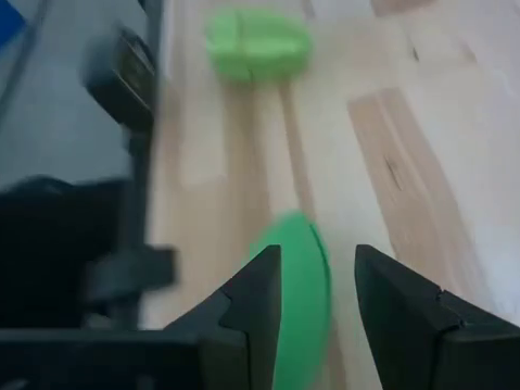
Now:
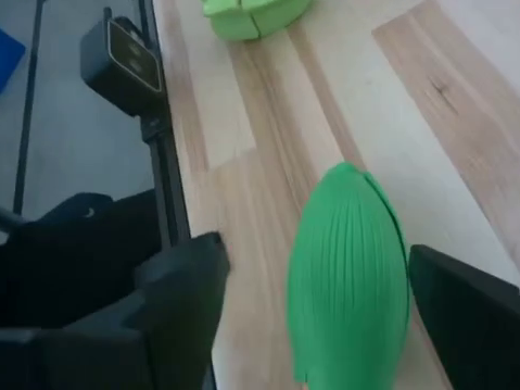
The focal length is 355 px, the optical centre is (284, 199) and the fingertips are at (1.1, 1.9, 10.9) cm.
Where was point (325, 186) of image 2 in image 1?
[276, 226]
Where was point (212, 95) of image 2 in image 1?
[196, 122]
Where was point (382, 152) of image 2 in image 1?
[332, 208]
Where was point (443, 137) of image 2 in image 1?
[384, 206]
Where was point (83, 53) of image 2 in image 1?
[88, 60]
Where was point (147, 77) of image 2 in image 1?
[142, 94]
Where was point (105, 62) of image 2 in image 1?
[108, 74]
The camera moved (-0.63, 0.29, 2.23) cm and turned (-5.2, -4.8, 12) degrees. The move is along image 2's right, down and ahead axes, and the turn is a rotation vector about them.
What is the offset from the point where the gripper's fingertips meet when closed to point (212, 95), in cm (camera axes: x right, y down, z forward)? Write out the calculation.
Match in image 1: (196, 122)
Lens distortion: small, but the shift is too small to rely on once the turn is undone
Depth by eye ~ 23.7 cm
Right of the camera = (x - centre x) * depth / focal length = (212 - 284) * 23.7 / 355 = -4.8 cm
Down from the camera = (y - centre y) * depth / focal length = (95 - 199) * 23.7 / 355 = -6.9 cm
From the fingertips = (right, down, depth) - fingertips = (-4.8, -6.9, 23.7) - (1.1, 1.9, 10.9) = (-5.9, -8.8, 12.8) cm
Would closing now pinch that exact spot? no
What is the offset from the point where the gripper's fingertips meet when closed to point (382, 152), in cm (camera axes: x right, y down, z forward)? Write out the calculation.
Match in image 1: (332, 208)
Lens distortion: small
Without the rotation = (332, 208) rotated by (5.2, 4.8, -12) degrees = (360, 162)
Disparity in x = 360 - 382 = -22 px
Pixels from centre = 360 - 284 = 76 px
Depth = (focal length * move right - pixels from centre * move ahead) / disparity = (355 * (-0.63) - 76 * 2.23) / (-22) = (-223.65 - 169.48) / (-22) = -393.13 / (-22) = 17.9 cm
Right of the camera = (x - centre x) * depth / focal length = (382 - 284) * 17.9 / 355 = 4.9 cm
Down from the camera = (y - centre y) * depth / focal length = (152 - 199) * 17.9 / 355 = -2.4 cm
From the fingertips = (right, down, depth) - fingertips = (4.9, -2.4, 17.9) - (1.1, 1.9, 10.9) = (3.8, -4.3, 7.0) cm
Would closing now pinch that exact spot? no
